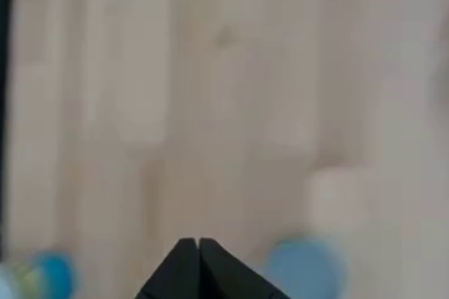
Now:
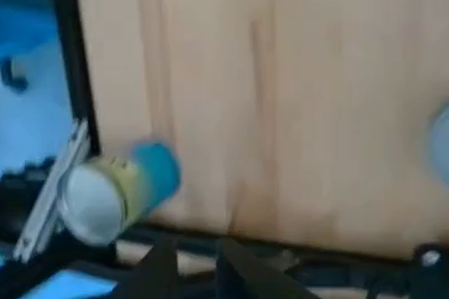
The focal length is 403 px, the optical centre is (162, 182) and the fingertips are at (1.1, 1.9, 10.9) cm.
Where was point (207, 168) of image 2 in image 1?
[99, 282]
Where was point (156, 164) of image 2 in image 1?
[55, 274]
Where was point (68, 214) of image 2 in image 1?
out of view
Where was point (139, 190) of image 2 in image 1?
[37, 295]
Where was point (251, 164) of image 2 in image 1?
[136, 281]
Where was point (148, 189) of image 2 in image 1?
[44, 296]
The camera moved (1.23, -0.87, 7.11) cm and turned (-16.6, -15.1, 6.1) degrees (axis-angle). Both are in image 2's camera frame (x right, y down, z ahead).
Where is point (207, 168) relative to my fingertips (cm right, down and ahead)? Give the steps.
Same point in image 1: (99, 282)
Lens distortion: small
Without the rotation = (99, 282) rotated by (16.6, 15.1, -6.1) degrees = (211, 163)
Parallax in y = 163 − 168 = -5 px, too small to triangulate
Depth ≈ 37.1 cm
Right of the camera = (x − centre x) × depth ÷ focal length = (207 − 162) × 37.1 ÷ 403 = 4.1 cm
Down from the camera = (y − centre y) × depth ÷ focal length = (168 − 182) × 37.1 ÷ 403 = -1.3 cm
From the fingertips = (right, down, depth) − fingertips = (4.1, -1.3, 37.1) − (1.1, 1.9, 10.9) = (3.0, -3.2, 26.2) cm
Between the fingers? no
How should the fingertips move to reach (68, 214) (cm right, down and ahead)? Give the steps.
Same point in image 1: out of view, so can't triangulate
Depth ≈ 33.5 cm
Right of the camera = (x − centre x) × depth ÷ focal length = (68 − 162) × 33.5 ÷ 403 = -7.8 cm
Down from the camera = (y − centre y) × depth ÷ focal length = (214 − 182) × 33.5 ÷ 403 = 2.7 cm
From the fingertips = (right, down, depth) − fingertips = (-7.8, 2.7, 33.5) − (1.1, 1.9, 10.9) = (-8.9, 0.8, 22.6) cm
Between the fingers? no
